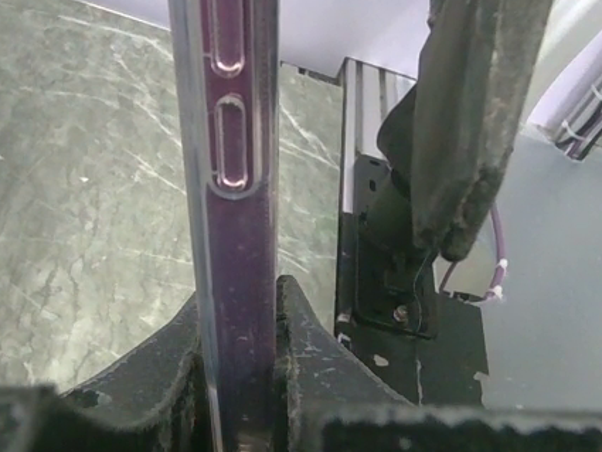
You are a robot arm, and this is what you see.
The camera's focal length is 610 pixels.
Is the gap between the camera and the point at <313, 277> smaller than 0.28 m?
No
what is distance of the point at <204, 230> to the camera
Approximately 0.078 m
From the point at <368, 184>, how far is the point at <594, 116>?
Approximately 0.332 m
